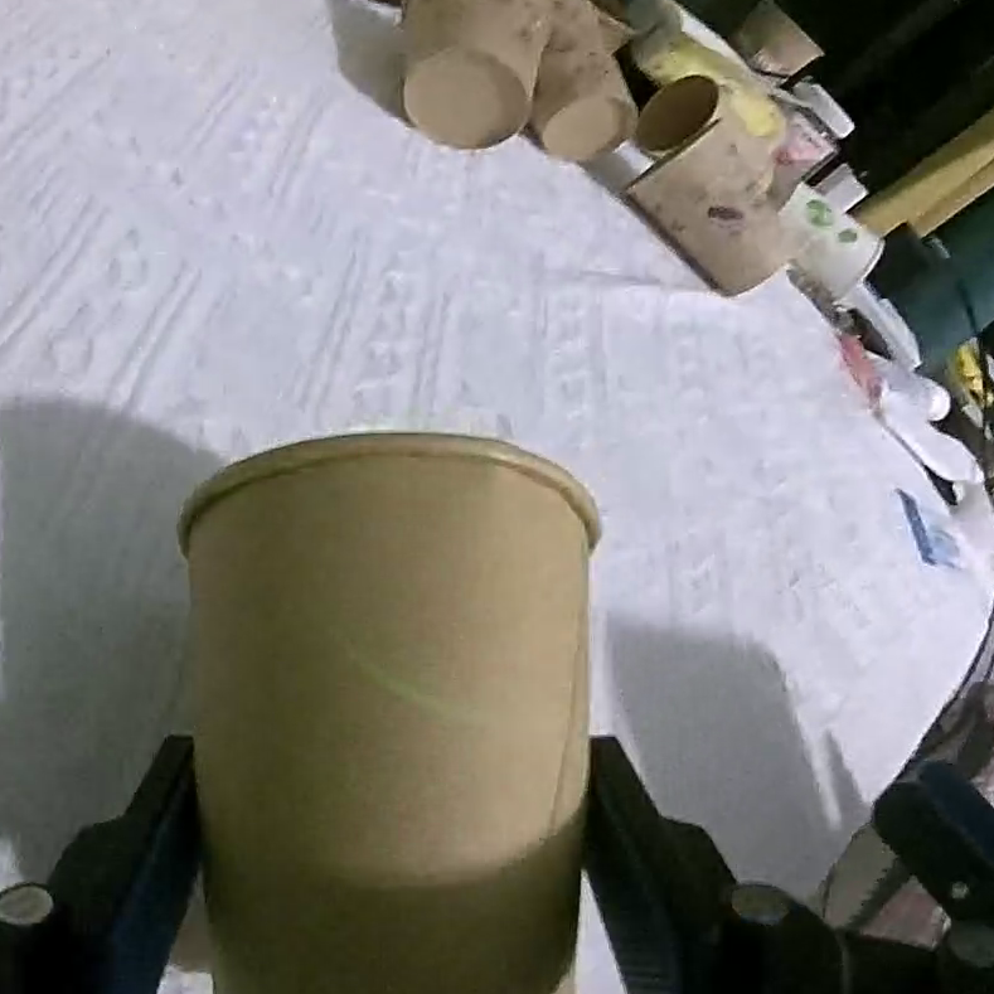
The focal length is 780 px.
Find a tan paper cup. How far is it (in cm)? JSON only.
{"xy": [387, 595], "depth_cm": 9.3}
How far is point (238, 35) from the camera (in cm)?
26.9
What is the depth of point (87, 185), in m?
0.19
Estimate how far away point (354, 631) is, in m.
0.09
